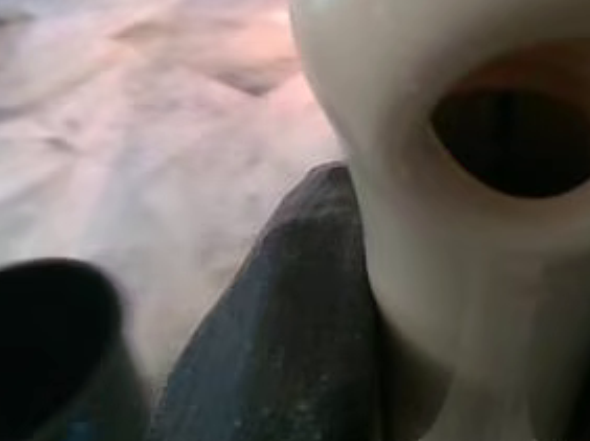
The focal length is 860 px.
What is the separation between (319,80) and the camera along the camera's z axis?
0.059m

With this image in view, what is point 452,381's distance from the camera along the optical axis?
0.071 m

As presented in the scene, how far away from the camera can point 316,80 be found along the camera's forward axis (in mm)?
59

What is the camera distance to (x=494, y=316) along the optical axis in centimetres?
6.3

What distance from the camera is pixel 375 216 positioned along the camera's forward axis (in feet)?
0.198

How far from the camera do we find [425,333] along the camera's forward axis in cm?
6.7

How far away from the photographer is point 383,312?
6.9cm

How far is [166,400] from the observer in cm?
6.8
